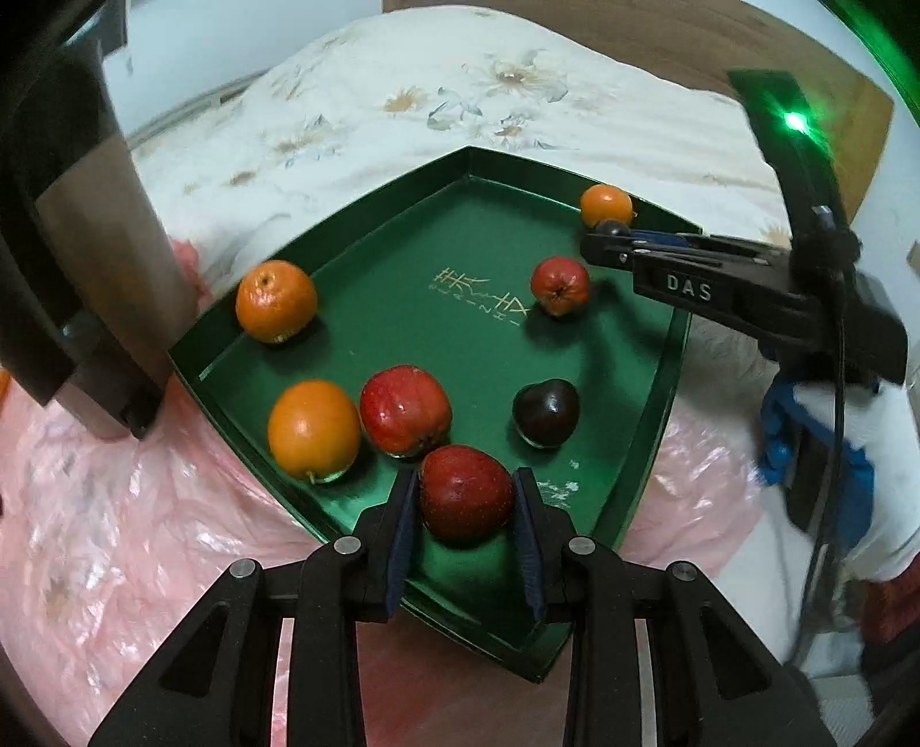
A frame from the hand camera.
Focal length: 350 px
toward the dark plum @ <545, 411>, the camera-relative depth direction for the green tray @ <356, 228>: closer
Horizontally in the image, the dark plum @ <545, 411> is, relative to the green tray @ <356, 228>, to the right.
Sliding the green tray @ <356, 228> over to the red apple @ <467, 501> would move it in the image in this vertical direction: down.
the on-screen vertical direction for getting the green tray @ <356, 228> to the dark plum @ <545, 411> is down
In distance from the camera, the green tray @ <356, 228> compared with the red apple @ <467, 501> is farther.
